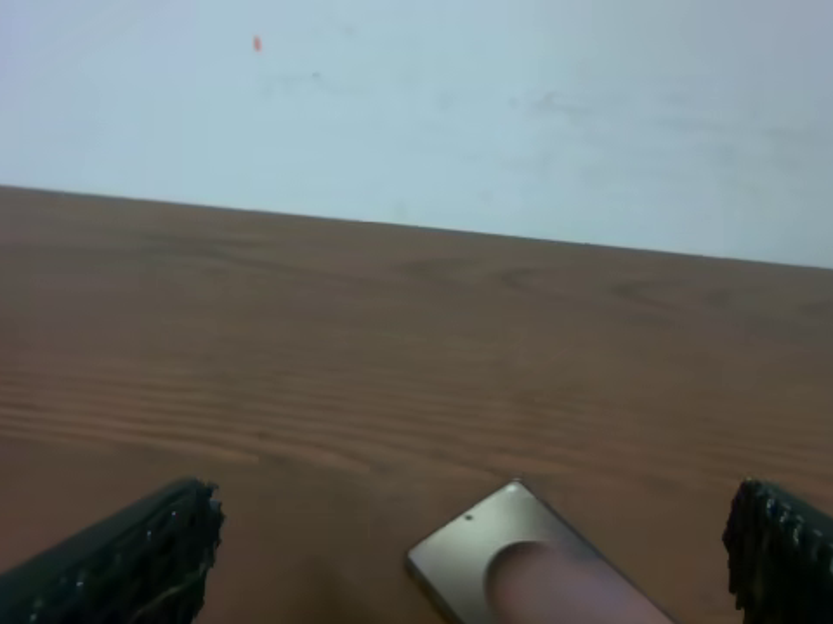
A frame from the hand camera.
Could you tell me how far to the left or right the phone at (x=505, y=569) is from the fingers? Something like 1.3 centimeters to the right.
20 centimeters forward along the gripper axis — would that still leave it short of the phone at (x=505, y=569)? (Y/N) N
